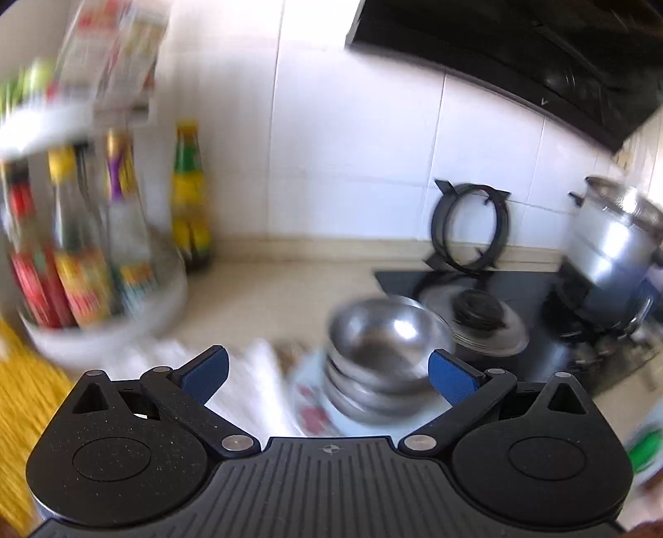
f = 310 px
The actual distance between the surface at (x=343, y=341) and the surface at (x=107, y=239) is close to 28.3 cm.
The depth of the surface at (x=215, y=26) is 36.4 cm.
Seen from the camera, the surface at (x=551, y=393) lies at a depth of 7.0 cm.
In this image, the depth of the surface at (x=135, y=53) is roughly 20.7 cm.
